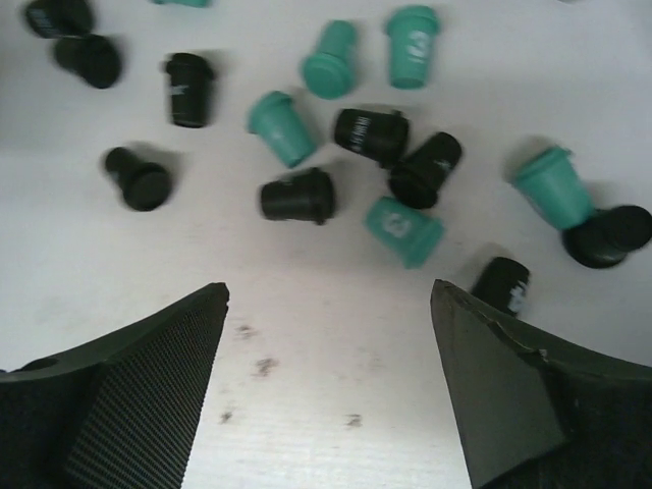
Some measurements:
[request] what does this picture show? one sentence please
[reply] it shows a gripper's two dark fingers over a whitish surface with small black and teal cup-like objects strewn around.
[request] Which is closer to where the photo was taken from, the surface at column 80, row 201 or the loose coffee capsules at column 372, row 132?
[reply] loose coffee capsules at column 372, row 132
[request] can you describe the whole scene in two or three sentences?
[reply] a bunch of small black and teal cup-shaped pieces with rimmed lids are scattered over a pale, flat surface. most are lying on their sides, and some have light markings on them. two dark gripper fingers reach in from the bottom corners, and there are a few brownish smudges on the surface between them.
[request] Is distance camera to the point at column 305, row 398 smaller than 420 millimetres? Reply YES or NO.
[reply] YES
[request] From this vantage point, how far off is the surface at column 165, row 105? Give it in millimetres. Digits only.
[reply] 295
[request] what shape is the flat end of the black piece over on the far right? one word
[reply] round
[request] Estimate the distance between the camera and the surface at column 379, row 165. Give it in millimetres. Digits only.
[reply] 254
